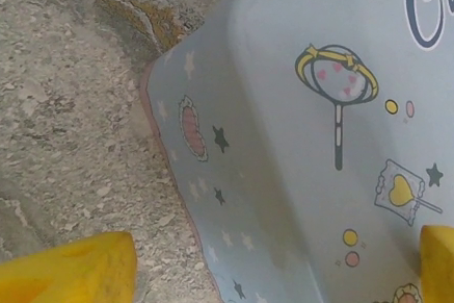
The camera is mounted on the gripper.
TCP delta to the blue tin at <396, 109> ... Right by 2.8cm, up by 3.0cm, forward by 1.4cm
